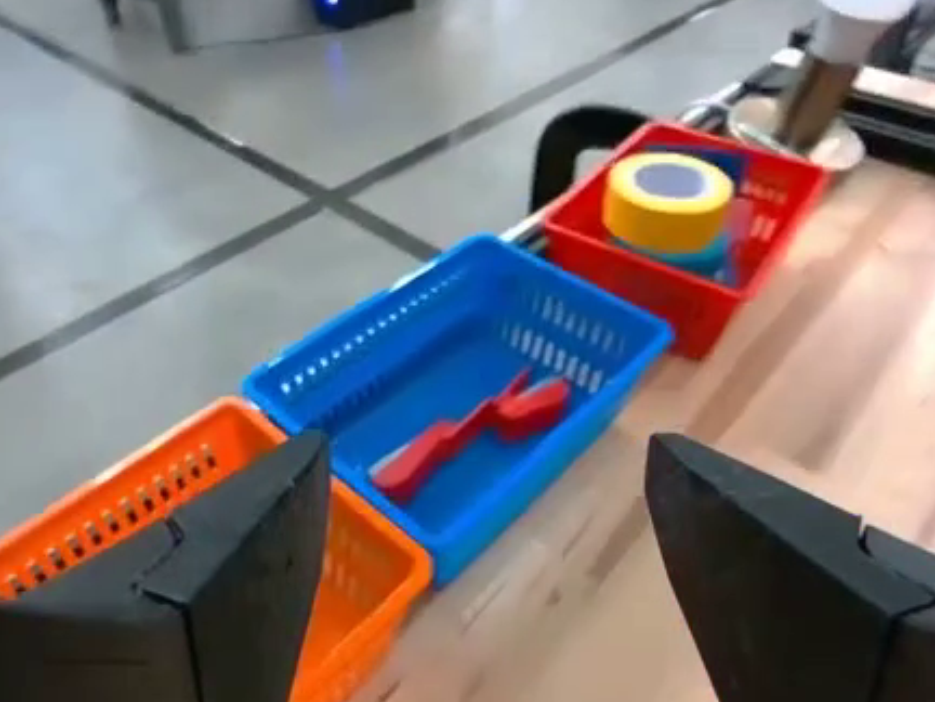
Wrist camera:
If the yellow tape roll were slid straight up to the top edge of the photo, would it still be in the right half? Yes.
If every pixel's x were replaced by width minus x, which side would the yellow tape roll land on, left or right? Left.
